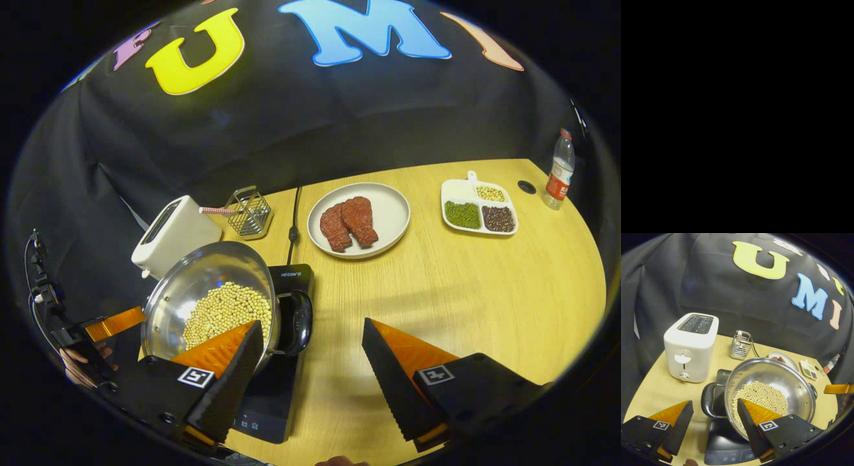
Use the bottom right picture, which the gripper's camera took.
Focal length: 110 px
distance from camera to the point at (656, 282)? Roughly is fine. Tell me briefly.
About 32 cm.
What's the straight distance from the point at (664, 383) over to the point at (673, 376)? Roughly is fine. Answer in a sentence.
I'd say 5 cm.
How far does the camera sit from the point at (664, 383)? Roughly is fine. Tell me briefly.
Approximately 24 cm.
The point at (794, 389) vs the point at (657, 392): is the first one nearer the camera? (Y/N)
N
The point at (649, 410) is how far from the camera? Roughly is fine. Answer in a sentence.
I'd say 15 cm.
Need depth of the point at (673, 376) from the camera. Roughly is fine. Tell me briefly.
Depth: 26 cm.
